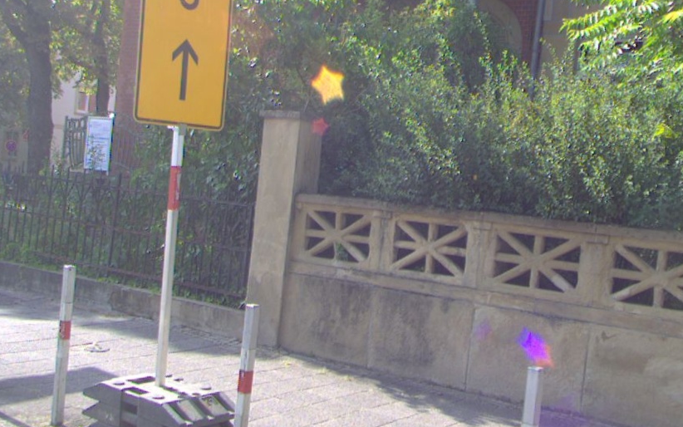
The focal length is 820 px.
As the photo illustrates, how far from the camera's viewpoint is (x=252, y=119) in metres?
7.63

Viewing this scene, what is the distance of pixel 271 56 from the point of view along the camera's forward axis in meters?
7.87

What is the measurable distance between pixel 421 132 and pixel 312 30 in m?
1.61

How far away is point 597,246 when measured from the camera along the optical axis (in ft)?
19.1

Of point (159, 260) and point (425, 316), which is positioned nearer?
point (425, 316)

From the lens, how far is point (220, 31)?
456cm

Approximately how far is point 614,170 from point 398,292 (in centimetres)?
195

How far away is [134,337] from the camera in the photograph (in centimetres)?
740

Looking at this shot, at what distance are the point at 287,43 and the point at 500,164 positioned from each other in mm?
2395

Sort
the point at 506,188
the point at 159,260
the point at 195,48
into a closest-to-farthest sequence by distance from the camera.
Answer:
the point at 195,48 → the point at 506,188 → the point at 159,260

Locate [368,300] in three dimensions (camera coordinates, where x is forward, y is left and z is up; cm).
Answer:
(689, -23, -70)

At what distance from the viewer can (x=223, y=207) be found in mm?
8219

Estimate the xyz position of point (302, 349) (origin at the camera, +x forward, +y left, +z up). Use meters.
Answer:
(7.24, 0.33, -1.15)

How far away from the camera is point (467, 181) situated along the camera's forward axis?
664 cm

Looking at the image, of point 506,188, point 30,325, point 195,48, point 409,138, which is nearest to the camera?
point 195,48

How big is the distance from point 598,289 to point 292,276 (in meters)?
2.75

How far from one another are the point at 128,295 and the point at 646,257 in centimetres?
506

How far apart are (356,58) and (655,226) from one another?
10.6 feet

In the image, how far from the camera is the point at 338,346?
277 inches

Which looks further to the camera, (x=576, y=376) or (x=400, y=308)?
(x=400, y=308)

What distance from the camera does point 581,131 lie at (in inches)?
237

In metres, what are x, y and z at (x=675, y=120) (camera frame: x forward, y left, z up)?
(5.84, -2.44, 0.65)

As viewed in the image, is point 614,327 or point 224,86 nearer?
point 224,86
